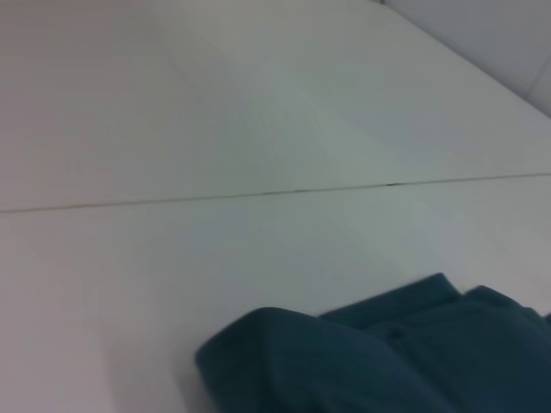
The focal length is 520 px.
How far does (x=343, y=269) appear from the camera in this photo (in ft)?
1.23

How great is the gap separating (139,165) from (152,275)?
4.50 inches

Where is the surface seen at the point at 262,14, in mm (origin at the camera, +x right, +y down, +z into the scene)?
(-11, -295, 792)

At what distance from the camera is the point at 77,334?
0.888 feet

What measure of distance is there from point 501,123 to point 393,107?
0.612 feet

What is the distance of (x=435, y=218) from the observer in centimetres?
47.5

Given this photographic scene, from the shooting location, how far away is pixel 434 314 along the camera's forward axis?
0.34 meters

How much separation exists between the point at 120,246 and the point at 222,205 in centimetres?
9.0

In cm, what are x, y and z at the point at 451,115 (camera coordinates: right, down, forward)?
(24.1, -12.6, 70.1)

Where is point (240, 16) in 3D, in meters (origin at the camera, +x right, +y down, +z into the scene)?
(-0.041, -0.277, 0.752)

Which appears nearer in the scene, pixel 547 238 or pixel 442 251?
pixel 442 251

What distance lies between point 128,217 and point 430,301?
0.22 metres

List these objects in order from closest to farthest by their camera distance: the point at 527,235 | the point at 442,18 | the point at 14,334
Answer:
the point at 14,334
the point at 527,235
the point at 442,18

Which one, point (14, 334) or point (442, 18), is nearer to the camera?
point (14, 334)

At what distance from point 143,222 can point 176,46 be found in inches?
12.45

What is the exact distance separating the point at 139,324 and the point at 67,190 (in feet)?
0.39

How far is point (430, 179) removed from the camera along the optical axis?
21.06 inches

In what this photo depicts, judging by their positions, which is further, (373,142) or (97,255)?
(373,142)

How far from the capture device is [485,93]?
2.737 feet

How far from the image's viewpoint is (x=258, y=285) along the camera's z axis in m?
0.34

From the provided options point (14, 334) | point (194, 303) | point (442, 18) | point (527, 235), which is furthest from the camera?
point (442, 18)

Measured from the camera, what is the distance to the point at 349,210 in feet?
1.45

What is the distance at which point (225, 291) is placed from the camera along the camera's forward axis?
324 millimetres
